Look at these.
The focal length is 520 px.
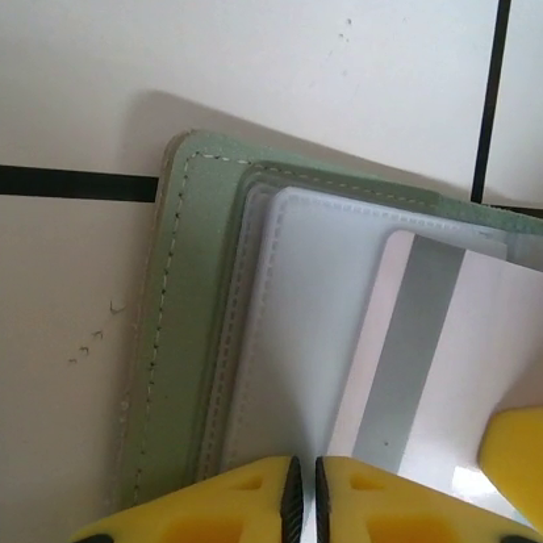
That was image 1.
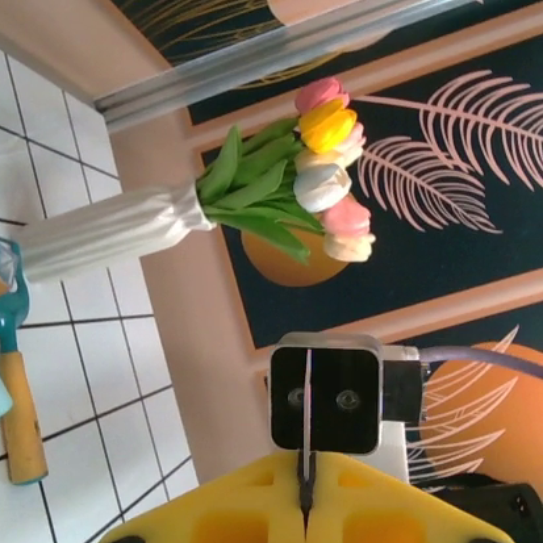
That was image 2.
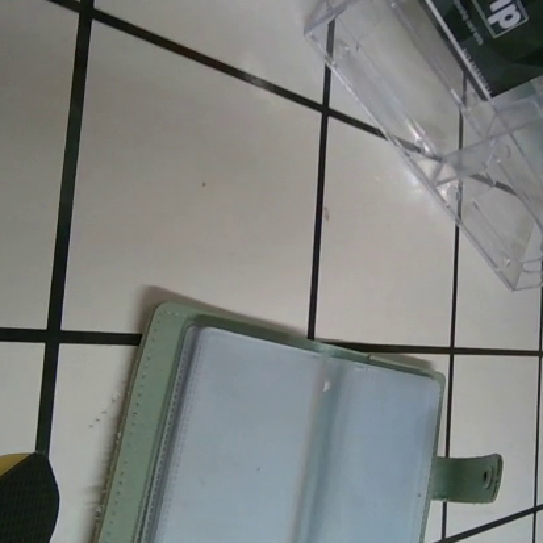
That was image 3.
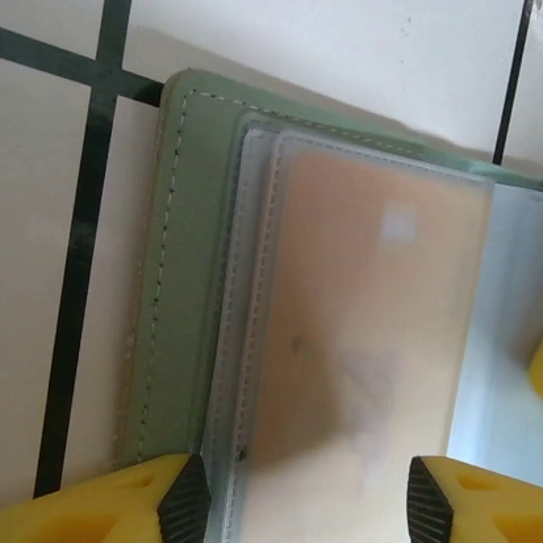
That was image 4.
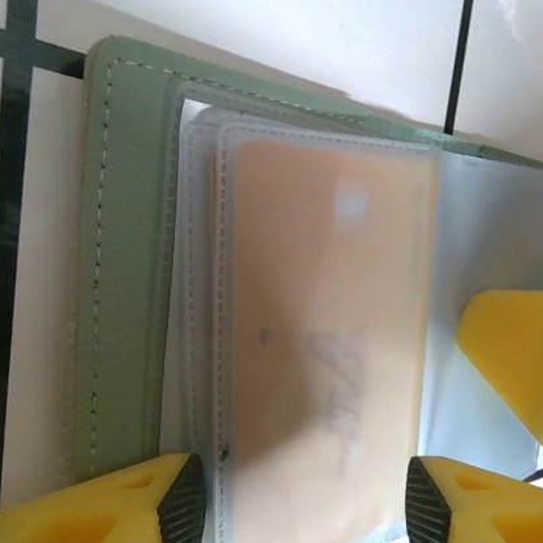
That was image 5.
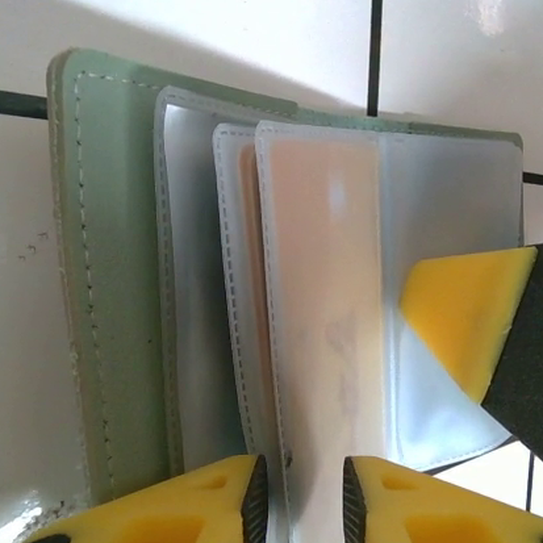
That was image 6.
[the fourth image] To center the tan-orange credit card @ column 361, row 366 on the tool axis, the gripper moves 1.1 cm right and 1.0 cm up.
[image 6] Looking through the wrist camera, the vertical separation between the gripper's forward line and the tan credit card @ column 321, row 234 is 3.3 cm up.
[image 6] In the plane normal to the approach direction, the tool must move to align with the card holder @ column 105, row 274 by 3.5 cm left and 3.4 cm up.
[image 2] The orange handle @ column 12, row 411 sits 37.4 cm from the gripper's fingertips.
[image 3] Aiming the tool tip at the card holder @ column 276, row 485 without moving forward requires 1.0 cm left and 7.9 cm down.
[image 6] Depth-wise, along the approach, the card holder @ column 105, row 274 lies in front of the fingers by 1.4 cm.
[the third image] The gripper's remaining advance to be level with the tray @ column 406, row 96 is 20.1 cm.
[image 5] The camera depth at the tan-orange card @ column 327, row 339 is 10.9 cm.
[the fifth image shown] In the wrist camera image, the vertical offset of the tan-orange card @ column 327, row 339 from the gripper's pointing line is 1.4 cm up.
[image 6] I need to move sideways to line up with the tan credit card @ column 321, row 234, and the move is 0.3 cm right.
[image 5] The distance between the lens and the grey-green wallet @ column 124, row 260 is 8.7 cm.
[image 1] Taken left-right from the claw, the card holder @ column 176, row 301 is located 2.1 cm left.
